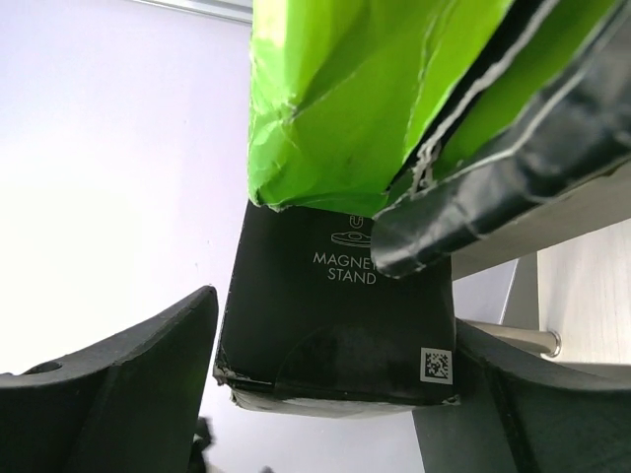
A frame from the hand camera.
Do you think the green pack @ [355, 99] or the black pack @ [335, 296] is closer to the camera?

The green pack is the nearer one.

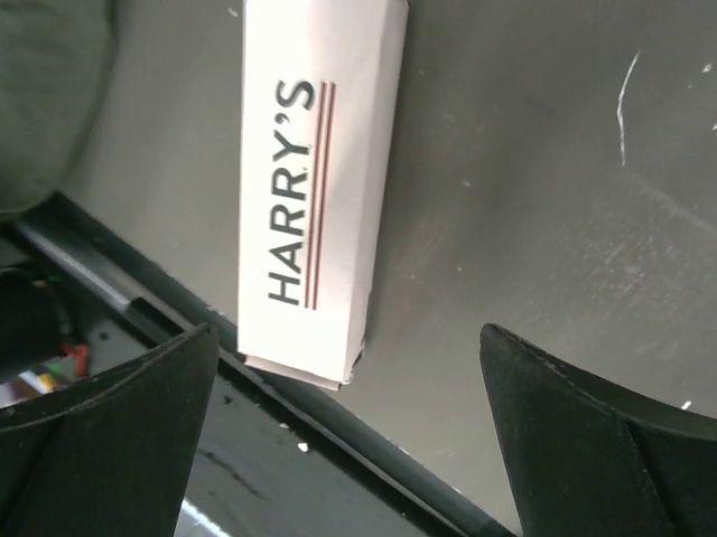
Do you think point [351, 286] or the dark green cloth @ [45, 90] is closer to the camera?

Point [351, 286] is the nearer one.

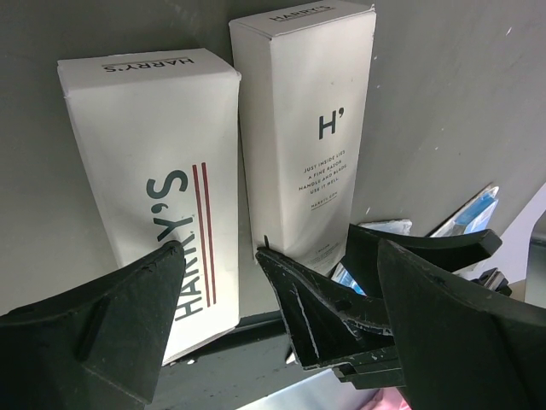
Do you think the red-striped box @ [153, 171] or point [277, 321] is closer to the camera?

The red-striped box @ [153, 171] is the nearer one.

